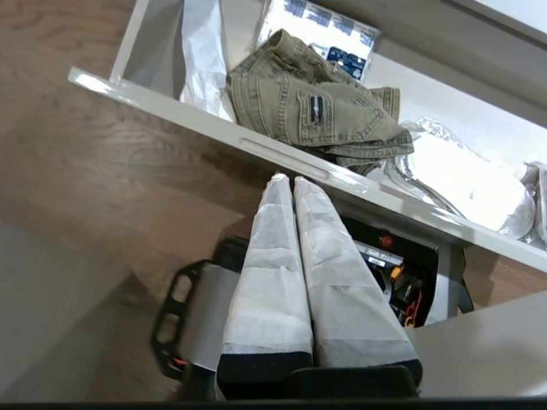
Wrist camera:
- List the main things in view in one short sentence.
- There is an open white drawer holding a green garment and plastic-wrapped items, a brown floor, and a gripper with two pale wrapped fingers.
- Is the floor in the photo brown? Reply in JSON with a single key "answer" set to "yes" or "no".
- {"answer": "yes"}
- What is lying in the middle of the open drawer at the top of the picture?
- A folded olive-green garment
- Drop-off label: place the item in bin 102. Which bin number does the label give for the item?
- Bin 102
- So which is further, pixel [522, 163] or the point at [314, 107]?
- Pixel [522, 163].
